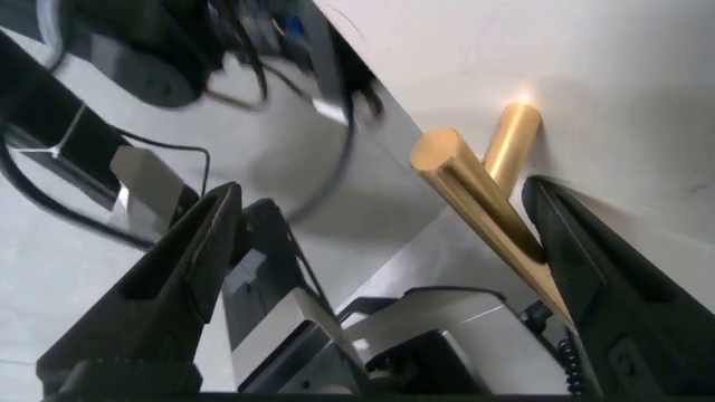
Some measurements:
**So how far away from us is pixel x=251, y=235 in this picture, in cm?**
74.8 centimeters.

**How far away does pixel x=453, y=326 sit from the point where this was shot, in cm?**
76.9 centimeters.

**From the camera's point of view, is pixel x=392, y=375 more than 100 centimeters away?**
No.

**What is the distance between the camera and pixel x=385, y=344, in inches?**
30.2 inches.

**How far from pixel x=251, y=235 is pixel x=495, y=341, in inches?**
20.9 inches.

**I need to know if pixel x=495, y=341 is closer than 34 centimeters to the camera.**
No.

